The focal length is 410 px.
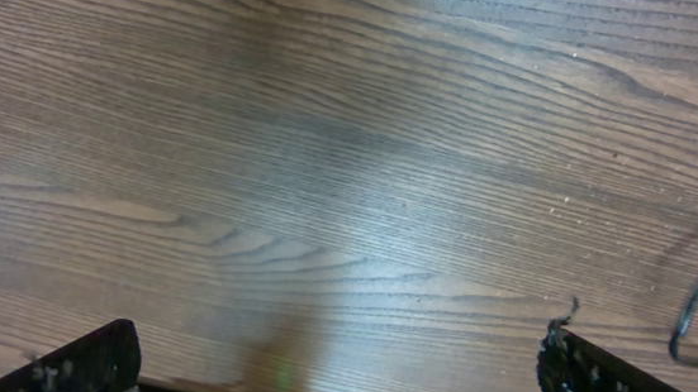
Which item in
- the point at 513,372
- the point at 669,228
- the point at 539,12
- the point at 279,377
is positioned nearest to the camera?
the point at 539,12

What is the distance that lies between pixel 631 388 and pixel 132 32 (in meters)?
0.27

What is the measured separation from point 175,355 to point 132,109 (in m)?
0.23

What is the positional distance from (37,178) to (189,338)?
0.559ft

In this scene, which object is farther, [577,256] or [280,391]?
[280,391]

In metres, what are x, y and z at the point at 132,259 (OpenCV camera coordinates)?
(-0.166, 0.049, 0.312)

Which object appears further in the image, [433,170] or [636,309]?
[636,309]

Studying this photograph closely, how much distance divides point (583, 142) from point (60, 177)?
0.34 m

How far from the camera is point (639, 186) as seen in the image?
0.25 metres

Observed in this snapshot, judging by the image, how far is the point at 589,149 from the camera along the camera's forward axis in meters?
0.24

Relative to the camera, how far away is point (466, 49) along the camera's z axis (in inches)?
8.66

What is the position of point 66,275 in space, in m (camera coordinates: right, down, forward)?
(-0.229, 0.064, 0.327)

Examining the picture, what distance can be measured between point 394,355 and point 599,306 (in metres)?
0.16

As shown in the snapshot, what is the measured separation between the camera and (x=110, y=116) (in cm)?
25.7

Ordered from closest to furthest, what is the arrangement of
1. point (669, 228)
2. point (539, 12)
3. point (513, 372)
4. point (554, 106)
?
1. point (539, 12)
2. point (554, 106)
3. point (669, 228)
4. point (513, 372)

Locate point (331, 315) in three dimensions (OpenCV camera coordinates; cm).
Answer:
(-1.4, 9.4, 32.1)

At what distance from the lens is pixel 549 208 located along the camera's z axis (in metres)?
0.26

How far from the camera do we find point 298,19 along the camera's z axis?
22.0 cm

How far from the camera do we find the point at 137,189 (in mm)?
281

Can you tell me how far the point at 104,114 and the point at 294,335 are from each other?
8.43 inches

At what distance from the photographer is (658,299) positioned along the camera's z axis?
0.934 feet

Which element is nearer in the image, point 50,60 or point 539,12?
point 539,12

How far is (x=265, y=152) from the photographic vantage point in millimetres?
259
